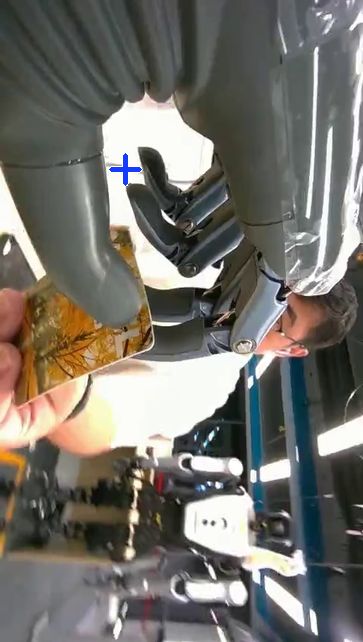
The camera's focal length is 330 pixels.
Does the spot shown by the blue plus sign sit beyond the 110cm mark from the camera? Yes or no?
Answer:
No.
